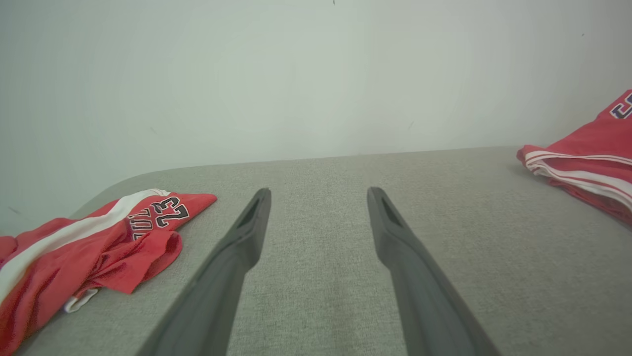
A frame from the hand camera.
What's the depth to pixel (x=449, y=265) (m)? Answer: 0.201
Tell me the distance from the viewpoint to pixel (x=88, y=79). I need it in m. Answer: 0.453
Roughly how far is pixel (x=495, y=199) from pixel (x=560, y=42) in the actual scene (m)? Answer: 0.517
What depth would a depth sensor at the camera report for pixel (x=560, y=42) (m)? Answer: 0.491
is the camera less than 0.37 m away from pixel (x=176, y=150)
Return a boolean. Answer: False
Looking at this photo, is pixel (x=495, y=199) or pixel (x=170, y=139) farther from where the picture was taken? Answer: pixel (x=170, y=139)
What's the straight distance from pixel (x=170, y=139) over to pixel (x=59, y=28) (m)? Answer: 0.270
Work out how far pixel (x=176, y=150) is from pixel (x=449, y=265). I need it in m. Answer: 0.569
